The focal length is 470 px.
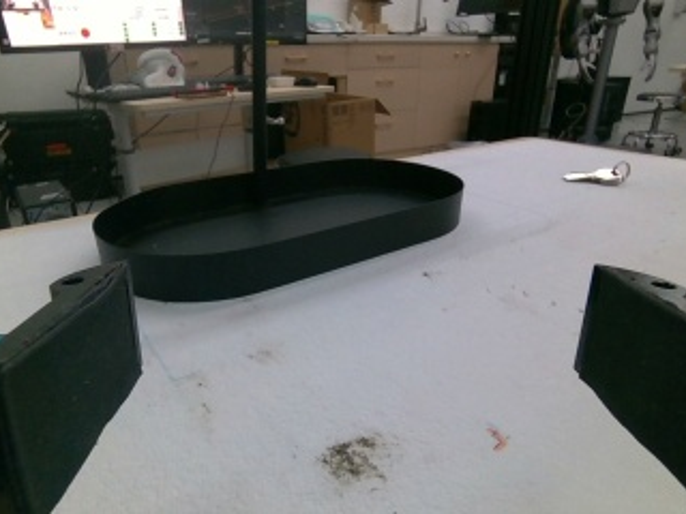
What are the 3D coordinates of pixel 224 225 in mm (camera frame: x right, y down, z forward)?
(-98, -26, 376)

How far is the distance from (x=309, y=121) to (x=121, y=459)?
2.290m

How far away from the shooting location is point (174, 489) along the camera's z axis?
0.152 m

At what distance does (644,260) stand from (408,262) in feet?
0.531

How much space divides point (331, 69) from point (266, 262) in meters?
2.744

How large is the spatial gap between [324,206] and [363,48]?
2.718m

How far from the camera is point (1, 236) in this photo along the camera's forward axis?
351 mm

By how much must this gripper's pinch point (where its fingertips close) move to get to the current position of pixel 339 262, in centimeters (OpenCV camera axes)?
(-0.4, -0.4, 19.4)

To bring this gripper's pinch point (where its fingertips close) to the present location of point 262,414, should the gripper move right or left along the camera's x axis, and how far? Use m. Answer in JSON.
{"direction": "left", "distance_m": 0.034}

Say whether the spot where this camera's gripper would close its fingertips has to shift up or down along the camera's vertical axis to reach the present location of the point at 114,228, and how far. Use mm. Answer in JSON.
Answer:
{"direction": "up", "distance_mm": 29}

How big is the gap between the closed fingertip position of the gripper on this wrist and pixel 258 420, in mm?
96

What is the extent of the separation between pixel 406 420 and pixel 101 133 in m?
2.652

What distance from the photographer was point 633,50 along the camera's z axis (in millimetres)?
3670

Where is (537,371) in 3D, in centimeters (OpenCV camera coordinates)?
(8.7, 5.2, 21.6)

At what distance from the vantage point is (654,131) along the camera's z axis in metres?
3.648

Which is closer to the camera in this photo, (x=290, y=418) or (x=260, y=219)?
(x=290, y=418)

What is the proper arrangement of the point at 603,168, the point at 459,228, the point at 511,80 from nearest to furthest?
the point at 459,228 → the point at 603,168 → the point at 511,80

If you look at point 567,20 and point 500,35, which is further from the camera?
point 500,35

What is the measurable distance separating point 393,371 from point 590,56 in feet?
12.587

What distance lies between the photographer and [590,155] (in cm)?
63.0

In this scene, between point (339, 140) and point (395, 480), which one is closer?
point (395, 480)

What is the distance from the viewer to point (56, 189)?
5.138ft

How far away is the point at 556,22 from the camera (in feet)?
9.351

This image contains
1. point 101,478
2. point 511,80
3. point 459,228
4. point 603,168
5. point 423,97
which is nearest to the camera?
point 101,478

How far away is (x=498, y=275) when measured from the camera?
11.94 inches

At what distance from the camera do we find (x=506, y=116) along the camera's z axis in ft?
10.181

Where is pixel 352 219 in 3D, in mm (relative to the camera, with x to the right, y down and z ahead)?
(7, -32, 397)
